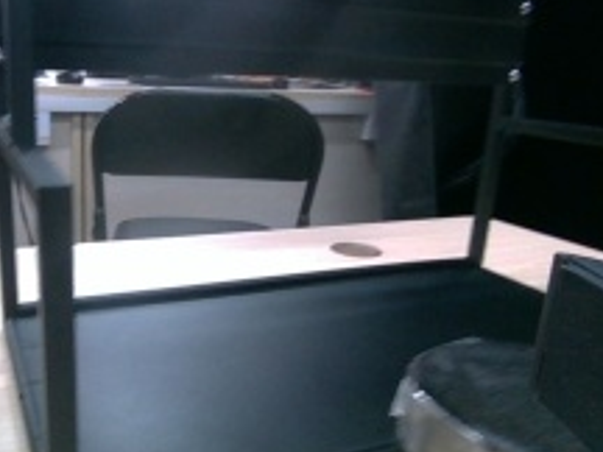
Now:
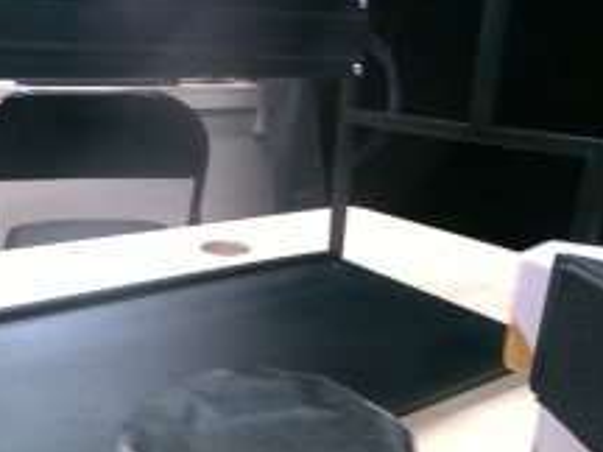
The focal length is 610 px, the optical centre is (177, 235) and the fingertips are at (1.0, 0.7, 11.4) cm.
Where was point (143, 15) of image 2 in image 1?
[295, 17]
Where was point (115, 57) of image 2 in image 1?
[273, 58]
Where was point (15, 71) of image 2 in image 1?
[173, 67]
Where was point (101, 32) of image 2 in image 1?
[260, 33]
